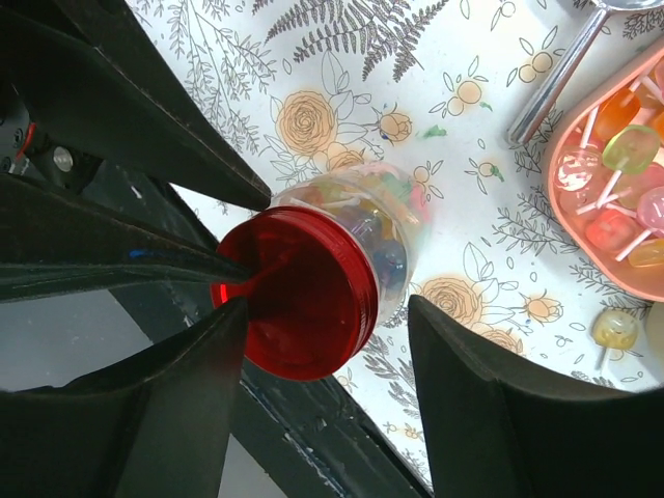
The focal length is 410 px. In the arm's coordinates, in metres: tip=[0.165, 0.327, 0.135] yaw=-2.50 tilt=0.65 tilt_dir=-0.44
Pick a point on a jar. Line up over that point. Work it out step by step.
Jar: pixel (330, 253)
Spot straight below the gripper: (328, 306)
Error right in the image: about 0.005 m
Error up in the image: about 0.024 m
Image right, in the arm's axes = (cos(yaw), sin(yaw)) = (cos(-2.50), sin(-2.50)) = (-0.801, -0.598)
Image up, in the arm's axes = (-sin(yaw), cos(yaw)) = (0.598, -0.801)
Move = error right * image right + error up * image up = 0.005 * (-0.801, -0.598) + 0.024 * (0.598, -0.801) = (0.010, -0.022) m
Target = tip + move = (0.165, 0.327) + (0.010, -0.022) = (0.175, 0.305) m
Distance to move = sqrt(0.010^2 + (-0.022)^2) = 0.024 m
Lined up already (within 0.02 m)? 0.024 >= 0.02, so no
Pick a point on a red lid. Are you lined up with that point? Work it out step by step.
Red lid: pixel (312, 293)
Spot straight below the gripper: (328, 306)
Error right in the image: about -0.001 m
Error up in the image: about 0.010 m
Image right, in the arm's axes = (cos(yaw), sin(yaw)) = (cos(-2.50), sin(-2.50)) = (-0.801, -0.598)
Image up, in the arm's axes = (-sin(yaw), cos(yaw)) = (0.598, -0.801)
Move = error right * image right + error up * image up = -0.001 * (-0.801, -0.598) + 0.010 * (0.598, -0.801) = (0.007, -0.007) m
Target = tip + move = (0.165, 0.327) + (0.007, -0.007) = (0.172, 0.320) m
Distance to move = sqrt(0.007^2 + (-0.007)^2) = 0.010 m
Lined up (within 0.02 m)? 0.010 < 0.02, so yes
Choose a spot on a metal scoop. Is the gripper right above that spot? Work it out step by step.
Metal scoop: pixel (529, 119)
Spot straight below the gripper: (328, 306)
Error right in the image: about 0.068 m
Error up in the image: about 0.066 m
Image right, in the arm's axes = (cos(yaw), sin(yaw)) = (cos(-2.50), sin(-2.50)) = (-0.801, -0.598)
Image up, in the arm's axes = (-sin(yaw), cos(yaw)) = (0.598, -0.801)
Move = error right * image right + error up * image up = 0.068 * (-0.801, -0.598) + 0.066 * (0.598, -0.801) = (-0.015, -0.094) m
Target = tip + move = (0.165, 0.327) + (-0.015, -0.094) = (0.150, 0.233) m
Distance to move = sqrt((-0.015)^2 + (-0.094)^2) = 0.095 m
Lined up (within 0.02 m)? 0.095 >= 0.02, so no
